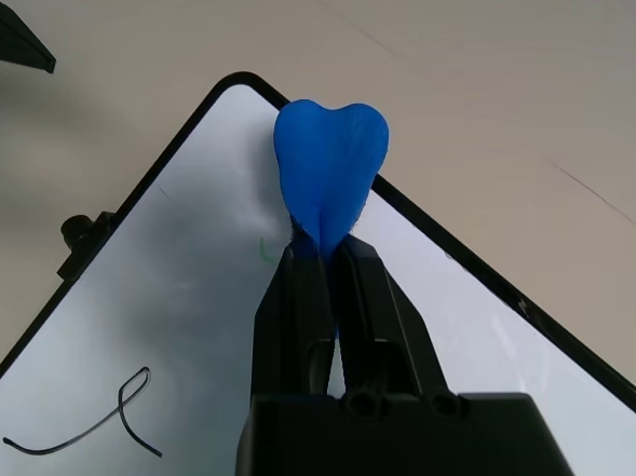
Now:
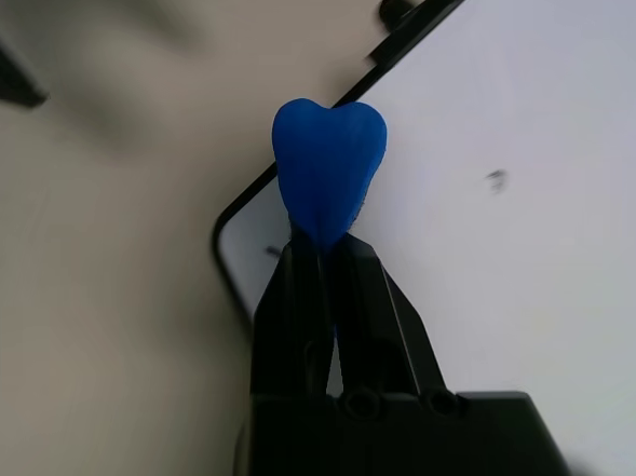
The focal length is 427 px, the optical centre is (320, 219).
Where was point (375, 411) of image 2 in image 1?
on the gripper
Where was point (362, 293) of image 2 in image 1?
on the gripper
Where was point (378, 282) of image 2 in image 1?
on the gripper
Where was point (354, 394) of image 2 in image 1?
on the gripper
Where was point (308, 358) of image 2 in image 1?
on the gripper
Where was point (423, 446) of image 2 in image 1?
on the gripper
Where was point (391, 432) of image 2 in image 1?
on the gripper
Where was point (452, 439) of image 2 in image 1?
on the gripper
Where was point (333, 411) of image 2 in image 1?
on the gripper
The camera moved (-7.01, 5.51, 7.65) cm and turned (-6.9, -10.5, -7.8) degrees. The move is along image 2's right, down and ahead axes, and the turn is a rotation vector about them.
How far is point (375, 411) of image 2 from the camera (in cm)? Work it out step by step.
In image 1: it moves with the camera, so can't triangulate
Depth by eye ~ 6.4 cm
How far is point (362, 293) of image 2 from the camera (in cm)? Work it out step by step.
In image 1: it moves with the camera, so can't triangulate
Depth by eye ~ 9.6 cm
